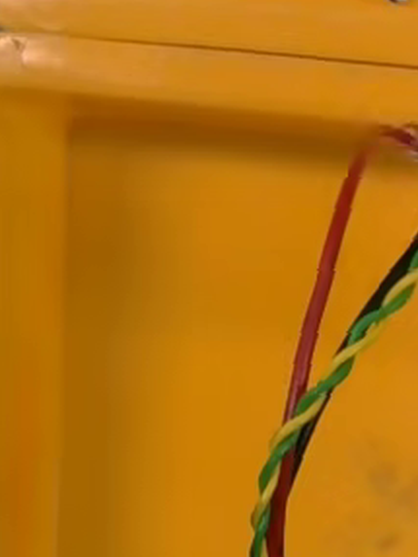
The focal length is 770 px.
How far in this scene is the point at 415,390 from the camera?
0.941 ft

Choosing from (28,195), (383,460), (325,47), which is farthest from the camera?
(383,460)

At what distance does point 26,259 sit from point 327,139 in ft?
0.374

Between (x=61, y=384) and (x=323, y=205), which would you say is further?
(x=61, y=384)

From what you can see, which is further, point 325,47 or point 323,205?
point 323,205

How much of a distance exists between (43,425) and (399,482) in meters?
0.141

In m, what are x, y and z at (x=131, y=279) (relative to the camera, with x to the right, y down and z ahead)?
(-0.029, 0.001, 0.298)

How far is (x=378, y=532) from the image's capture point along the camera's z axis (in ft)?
0.977

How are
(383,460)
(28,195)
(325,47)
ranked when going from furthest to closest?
1. (383,460)
2. (28,195)
3. (325,47)

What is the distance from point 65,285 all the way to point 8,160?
67 mm

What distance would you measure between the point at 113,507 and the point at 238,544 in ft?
0.175

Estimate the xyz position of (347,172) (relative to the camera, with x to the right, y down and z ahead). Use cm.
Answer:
(5.0, -3.8, 27.8)

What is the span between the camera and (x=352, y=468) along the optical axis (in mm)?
295

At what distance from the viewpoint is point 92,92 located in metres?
0.224

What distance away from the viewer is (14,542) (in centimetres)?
28.5

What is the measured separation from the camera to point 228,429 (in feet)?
0.988

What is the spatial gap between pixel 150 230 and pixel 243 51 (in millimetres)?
95

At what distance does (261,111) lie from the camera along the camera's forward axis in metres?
0.219

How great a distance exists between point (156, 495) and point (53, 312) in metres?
0.085

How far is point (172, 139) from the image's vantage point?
0.941 ft

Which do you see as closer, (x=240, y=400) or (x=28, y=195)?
(x=28, y=195)

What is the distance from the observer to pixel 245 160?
0.284 m

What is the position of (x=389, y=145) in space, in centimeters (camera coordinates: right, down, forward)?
(6.5, -4.7, 27.4)
